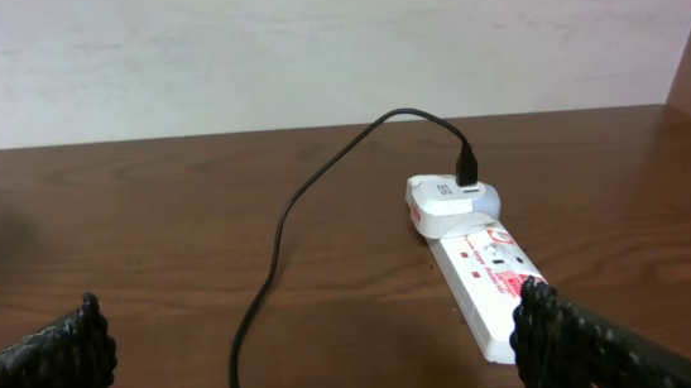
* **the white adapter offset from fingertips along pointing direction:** 18 centimeters
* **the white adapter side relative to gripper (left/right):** Right
